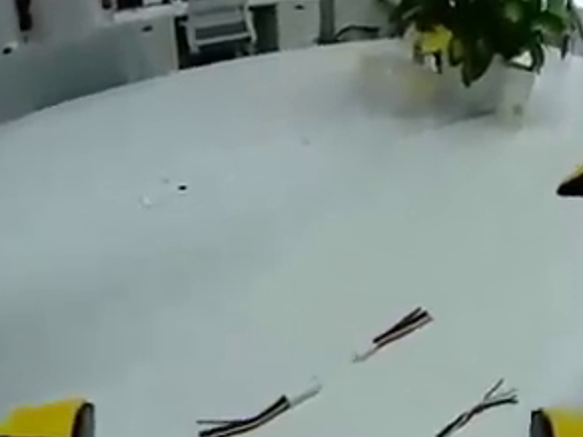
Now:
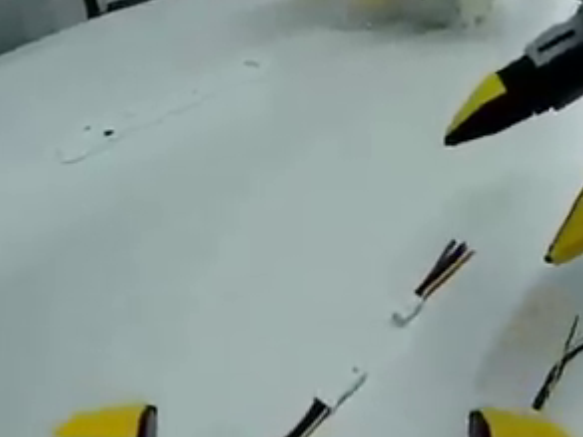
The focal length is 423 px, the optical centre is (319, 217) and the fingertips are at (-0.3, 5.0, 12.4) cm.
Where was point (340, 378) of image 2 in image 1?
[301, 382]
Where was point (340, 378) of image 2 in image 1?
[301, 382]
